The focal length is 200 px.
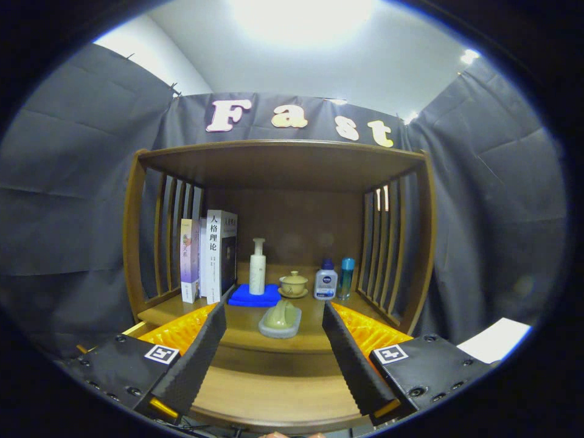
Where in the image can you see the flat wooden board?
(274, 398)

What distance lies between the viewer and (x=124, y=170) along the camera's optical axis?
678 mm

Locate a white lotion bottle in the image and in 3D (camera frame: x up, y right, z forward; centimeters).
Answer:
(325, 281), at (-19.3, 9.4, 51.3)

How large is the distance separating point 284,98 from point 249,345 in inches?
62.28

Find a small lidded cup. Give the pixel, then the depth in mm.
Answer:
(293, 284), 508 mm

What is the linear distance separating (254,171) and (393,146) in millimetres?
1394

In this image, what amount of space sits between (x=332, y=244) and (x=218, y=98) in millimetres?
1362

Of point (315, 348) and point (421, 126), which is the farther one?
point (421, 126)

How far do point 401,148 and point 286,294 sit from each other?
5.095ft

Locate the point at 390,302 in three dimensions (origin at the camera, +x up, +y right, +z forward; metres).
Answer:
(-0.208, 0.223, 0.369)

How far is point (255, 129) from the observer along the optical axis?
1089mm

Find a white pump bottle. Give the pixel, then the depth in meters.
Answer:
(257,266), 0.505 meters

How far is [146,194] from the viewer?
79.2 cm

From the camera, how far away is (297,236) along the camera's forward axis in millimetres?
618

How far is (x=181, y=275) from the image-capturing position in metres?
0.394

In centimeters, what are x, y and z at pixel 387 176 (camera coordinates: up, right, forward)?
(11.4, 21.9, 41.2)

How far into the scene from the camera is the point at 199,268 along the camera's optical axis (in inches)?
17.47

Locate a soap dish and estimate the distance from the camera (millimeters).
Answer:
(280, 320), 315 millimeters

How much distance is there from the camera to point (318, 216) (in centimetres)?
62.4

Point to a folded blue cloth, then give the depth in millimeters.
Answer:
[253,297], 447 millimeters

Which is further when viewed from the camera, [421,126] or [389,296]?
[421,126]

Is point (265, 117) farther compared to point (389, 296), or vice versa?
point (265, 117)

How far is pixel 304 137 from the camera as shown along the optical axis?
1.139m
